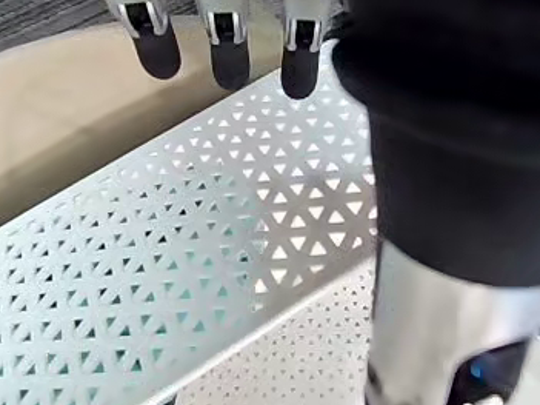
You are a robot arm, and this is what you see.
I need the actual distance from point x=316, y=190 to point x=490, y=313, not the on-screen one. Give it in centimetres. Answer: Around 13.9 centimetres, point to point.
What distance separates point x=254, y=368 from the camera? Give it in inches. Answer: Maybe 16.3 inches.
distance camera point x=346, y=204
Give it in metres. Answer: Point x=346, y=204 sits about 0.194 metres away.
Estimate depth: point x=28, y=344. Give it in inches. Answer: Looks like 7.7 inches.
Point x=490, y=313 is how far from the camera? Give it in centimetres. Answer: Looks like 6.5 centimetres.
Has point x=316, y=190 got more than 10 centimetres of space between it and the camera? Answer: yep
